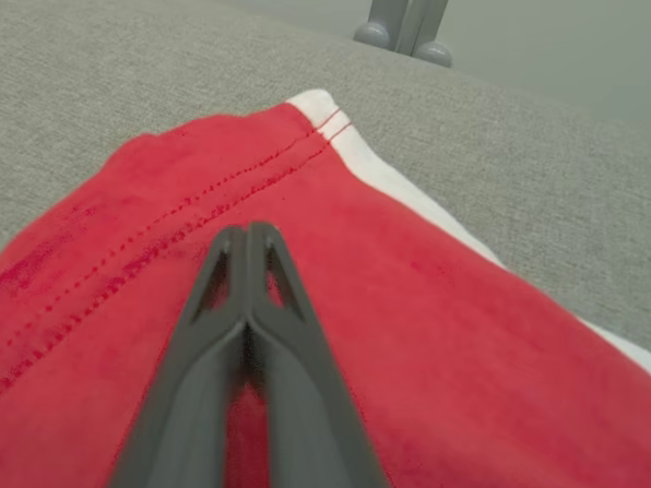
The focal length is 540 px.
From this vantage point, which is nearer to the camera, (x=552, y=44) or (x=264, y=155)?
(x=264, y=155)

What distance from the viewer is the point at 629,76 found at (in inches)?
21.19

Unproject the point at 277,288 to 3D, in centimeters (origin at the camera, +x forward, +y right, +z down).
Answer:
(9.1, -0.8, 0.7)

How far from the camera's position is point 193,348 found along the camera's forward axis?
73mm

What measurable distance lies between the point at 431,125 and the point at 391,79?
4.1cm

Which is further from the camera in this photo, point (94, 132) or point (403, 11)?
point (403, 11)

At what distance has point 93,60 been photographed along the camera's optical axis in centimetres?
23.3

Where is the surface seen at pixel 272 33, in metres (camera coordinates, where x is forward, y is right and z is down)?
(0.283, -0.028, -0.114)

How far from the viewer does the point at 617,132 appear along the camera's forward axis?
281mm

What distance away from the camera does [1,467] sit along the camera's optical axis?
0.082 meters

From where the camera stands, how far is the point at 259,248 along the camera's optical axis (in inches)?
3.63

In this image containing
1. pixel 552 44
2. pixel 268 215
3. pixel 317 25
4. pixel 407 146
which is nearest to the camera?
pixel 268 215

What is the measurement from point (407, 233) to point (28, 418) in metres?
0.087

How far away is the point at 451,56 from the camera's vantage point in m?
0.576

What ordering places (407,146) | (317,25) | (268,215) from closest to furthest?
(268,215)
(407,146)
(317,25)

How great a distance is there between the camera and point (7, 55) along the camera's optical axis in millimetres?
226

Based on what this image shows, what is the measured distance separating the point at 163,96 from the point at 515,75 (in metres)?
0.446

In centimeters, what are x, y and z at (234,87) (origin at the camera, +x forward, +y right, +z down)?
(23.6, -4.1, -7.1)

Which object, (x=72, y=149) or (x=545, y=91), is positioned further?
(x=545, y=91)

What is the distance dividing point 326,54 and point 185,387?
241 millimetres

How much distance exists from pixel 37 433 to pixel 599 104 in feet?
1.951

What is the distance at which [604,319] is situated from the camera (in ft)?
0.611

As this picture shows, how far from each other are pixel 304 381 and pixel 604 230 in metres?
0.181
